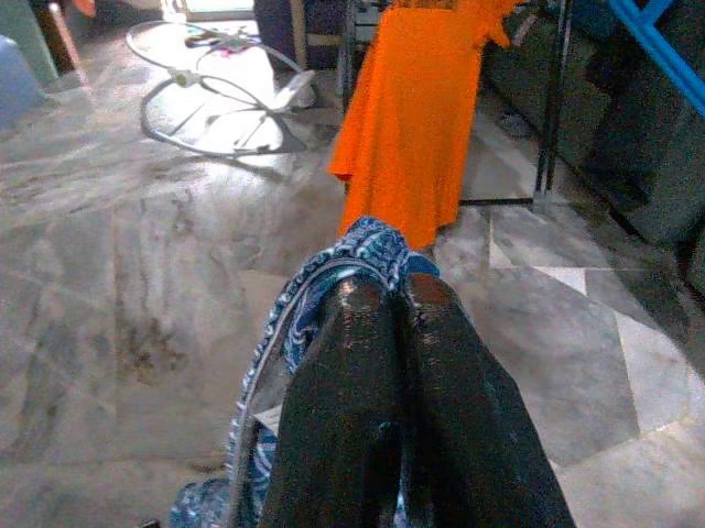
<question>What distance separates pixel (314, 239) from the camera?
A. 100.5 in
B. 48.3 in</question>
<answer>B</answer>
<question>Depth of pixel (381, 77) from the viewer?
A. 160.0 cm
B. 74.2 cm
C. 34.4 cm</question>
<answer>B</answer>
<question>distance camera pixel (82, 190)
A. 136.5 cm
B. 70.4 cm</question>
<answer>A</answer>
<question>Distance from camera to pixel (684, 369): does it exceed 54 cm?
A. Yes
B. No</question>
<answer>A</answer>
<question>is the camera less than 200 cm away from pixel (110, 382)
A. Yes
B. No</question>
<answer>A</answer>
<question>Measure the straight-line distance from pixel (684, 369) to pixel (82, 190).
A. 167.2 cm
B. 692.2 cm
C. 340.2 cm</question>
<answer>A</answer>
